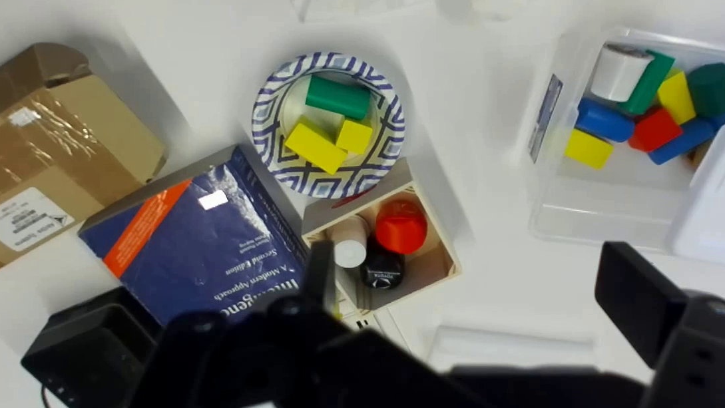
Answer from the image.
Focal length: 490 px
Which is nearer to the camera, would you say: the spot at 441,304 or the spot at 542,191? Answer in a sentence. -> The spot at 542,191 is the nearer one.
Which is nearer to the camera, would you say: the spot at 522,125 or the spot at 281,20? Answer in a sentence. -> The spot at 281,20 is the nearer one.
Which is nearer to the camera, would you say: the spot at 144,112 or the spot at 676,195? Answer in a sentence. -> The spot at 144,112 is the nearer one.
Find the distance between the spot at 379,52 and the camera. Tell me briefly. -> Maybe 0.487 m.
